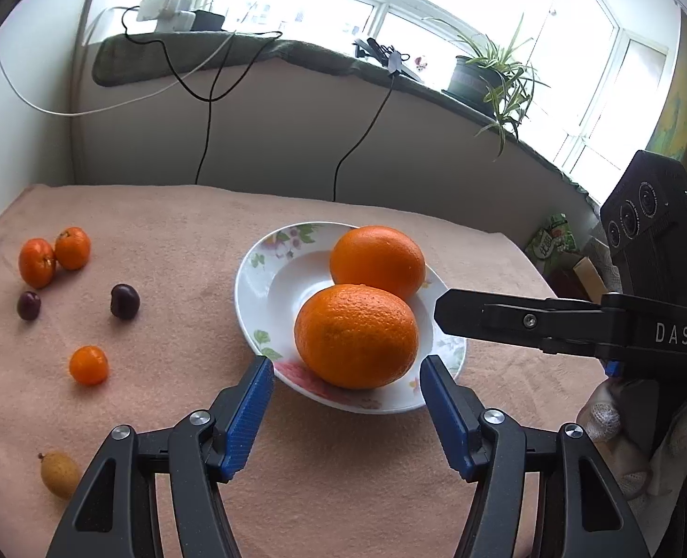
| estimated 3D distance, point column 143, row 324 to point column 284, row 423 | 4.7 inches |
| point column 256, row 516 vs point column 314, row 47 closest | Point column 256, row 516 |
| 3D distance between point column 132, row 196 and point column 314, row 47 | 12.8 inches |
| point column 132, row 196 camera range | 10.0 inches |
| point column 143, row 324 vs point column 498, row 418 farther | Point column 143, row 324 |
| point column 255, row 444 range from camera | 5.4 inches |
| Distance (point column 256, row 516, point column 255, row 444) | 1.7 inches |
